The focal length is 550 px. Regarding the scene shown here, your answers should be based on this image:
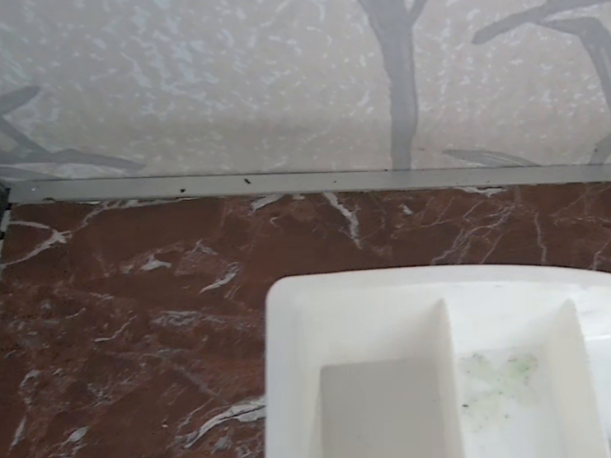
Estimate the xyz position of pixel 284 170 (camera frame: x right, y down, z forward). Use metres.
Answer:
(-0.015, -0.052, 0.580)

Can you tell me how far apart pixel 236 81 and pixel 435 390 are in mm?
346

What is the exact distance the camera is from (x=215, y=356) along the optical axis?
1.554 feet

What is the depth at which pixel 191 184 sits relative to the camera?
578 millimetres

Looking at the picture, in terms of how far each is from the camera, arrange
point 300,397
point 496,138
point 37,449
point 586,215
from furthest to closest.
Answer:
point 496,138 → point 586,215 → point 37,449 → point 300,397

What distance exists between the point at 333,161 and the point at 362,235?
89mm

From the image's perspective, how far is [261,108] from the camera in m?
0.522

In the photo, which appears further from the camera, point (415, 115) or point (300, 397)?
point (415, 115)

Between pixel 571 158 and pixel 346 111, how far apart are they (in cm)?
23.5

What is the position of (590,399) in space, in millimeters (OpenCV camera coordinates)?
(101, 56, 175)

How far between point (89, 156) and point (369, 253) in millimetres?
271

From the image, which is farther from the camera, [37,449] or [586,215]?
[586,215]

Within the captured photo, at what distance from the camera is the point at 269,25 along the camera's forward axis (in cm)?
45.5

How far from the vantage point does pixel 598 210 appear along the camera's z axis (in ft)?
1.608

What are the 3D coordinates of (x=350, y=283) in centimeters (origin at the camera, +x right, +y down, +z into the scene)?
(1.6, 1.8, 19.1)

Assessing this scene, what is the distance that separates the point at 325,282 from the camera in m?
0.192

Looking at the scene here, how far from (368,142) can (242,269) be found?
161 millimetres

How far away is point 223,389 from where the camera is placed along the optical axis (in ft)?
1.504

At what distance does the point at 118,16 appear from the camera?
459mm

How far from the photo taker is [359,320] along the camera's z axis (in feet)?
0.661

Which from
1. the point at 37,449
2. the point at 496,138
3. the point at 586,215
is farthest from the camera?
the point at 496,138

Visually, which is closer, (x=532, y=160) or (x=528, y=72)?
(x=528, y=72)

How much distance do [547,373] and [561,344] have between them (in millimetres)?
22
